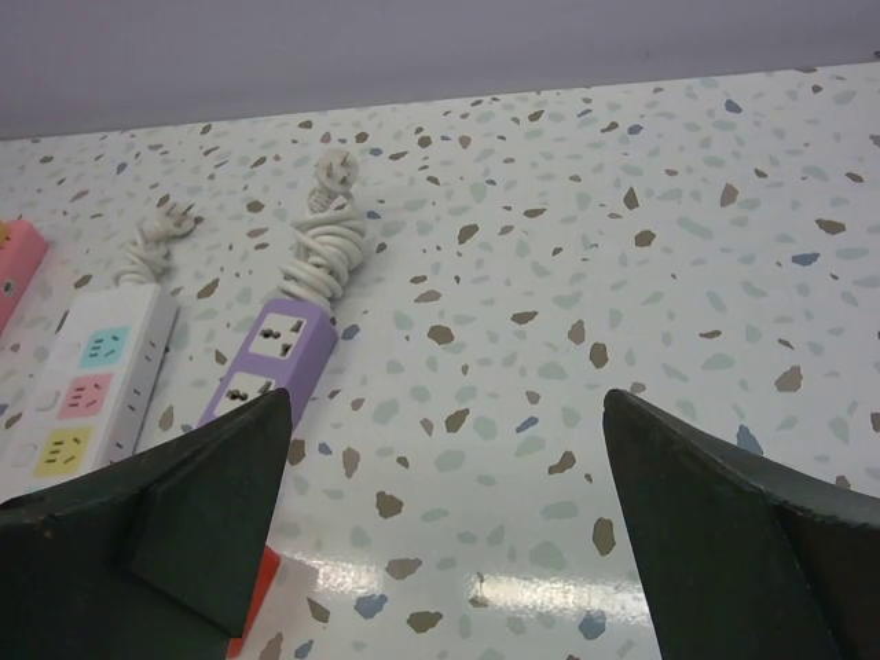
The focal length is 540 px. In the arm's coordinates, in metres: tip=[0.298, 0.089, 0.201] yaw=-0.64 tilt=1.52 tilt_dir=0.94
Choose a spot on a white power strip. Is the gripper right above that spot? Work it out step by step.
White power strip: at (80, 422)
Where the gripper would land: (514, 573)
Error right in the picture ≈ -0.290 m
Error up in the picture ≈ 0.100 m
Picture right, in the arm's axes = (cos(yaw), sin(yaw)) = (cos(-0.64), sin(-0.64)) = (0.802, -0.597)
Picture up, in the arm's axes = (-sin(yaw), cos(yaw)) = (0.597, 0.802)
Move = error right * picture right + error up * picture up = -0.290 * (0.802, -0.597) + 0.100 * (0.597, 0.802) = (-0.173, 0.253) m
Goal = tip + move = (0.298, 0.089) + (-0.173, 0.253) = (0.125, 0.342) m
Length of the move = sqrt((-0.173)^2 + 0.253^2) = 0.306 m
Lined up (within 0.02 m)? 0.306 >= 0.02, so no
